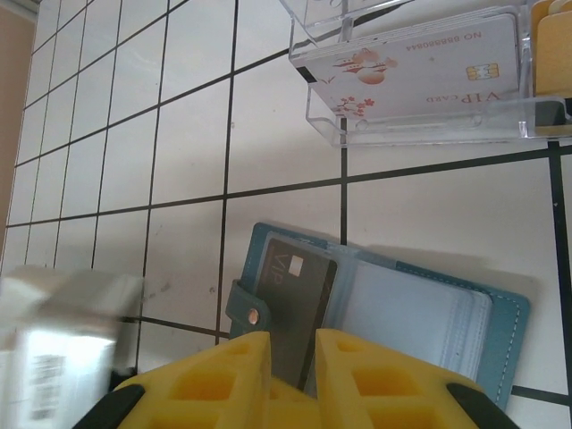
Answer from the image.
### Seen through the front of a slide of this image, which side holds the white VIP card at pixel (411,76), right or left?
Right.

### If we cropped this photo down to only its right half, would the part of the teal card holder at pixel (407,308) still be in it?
Yes.

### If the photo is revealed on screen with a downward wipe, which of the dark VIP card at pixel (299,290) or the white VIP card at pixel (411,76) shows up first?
The white VIP card.

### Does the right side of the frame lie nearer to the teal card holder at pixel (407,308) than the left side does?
Yes.

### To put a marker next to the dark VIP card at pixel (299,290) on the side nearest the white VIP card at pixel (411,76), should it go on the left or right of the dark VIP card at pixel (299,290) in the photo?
Right.

